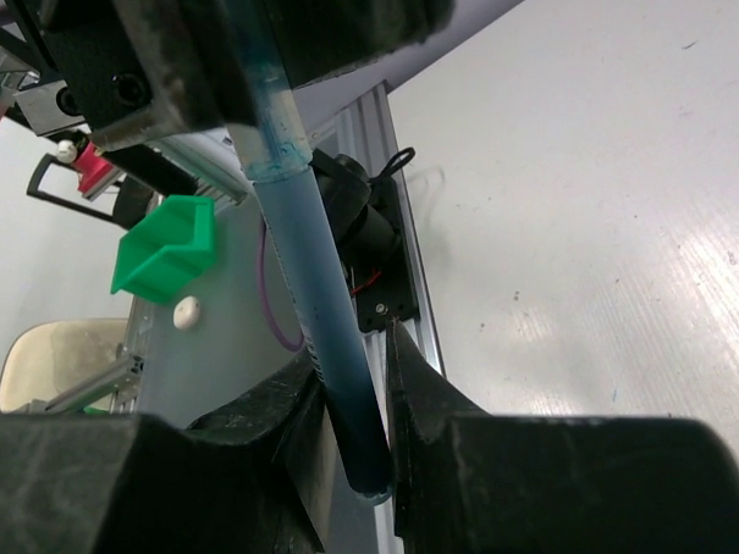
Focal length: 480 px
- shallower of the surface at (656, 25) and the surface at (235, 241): the surface at (656, 25)
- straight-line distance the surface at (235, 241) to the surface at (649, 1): 62 cm
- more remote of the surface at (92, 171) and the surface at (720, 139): the surface at (92, 171)
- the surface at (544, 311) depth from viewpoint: 41 cm
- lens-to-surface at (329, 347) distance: 10 cm
